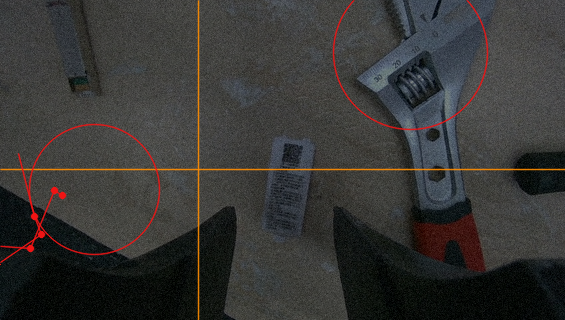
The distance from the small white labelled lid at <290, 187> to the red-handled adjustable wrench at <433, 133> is 0.08 m.
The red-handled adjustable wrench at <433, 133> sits 0.15 m from the camera.
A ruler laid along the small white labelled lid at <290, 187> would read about 0.06 m.
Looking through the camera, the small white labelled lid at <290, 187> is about 0.17 m away.
